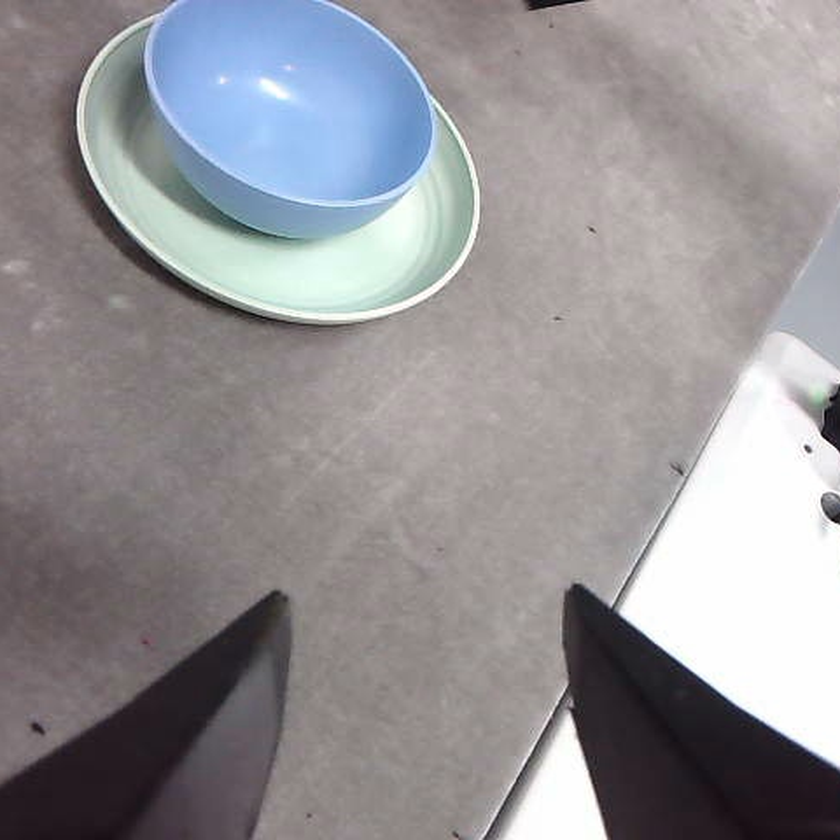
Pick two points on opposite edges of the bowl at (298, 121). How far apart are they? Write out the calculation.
Actual size ~ 13.7 cm
Edges: (158, 119), (434, 119)
Size in pixels = 434 - 158 = 276 px
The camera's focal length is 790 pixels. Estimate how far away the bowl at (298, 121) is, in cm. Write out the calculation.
Distance from the camera = focal length * actual size / size in pixels = 790 * 13.7 / 276 = 39.2 cm
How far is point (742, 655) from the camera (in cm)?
39.3
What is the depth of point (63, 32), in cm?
41.1
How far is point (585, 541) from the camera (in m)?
0.390
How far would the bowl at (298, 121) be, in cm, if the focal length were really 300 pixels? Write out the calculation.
Distance from the camera = focal length * actual size / size in pixels = 300 * 13.7 / 276 = 14.9 cm
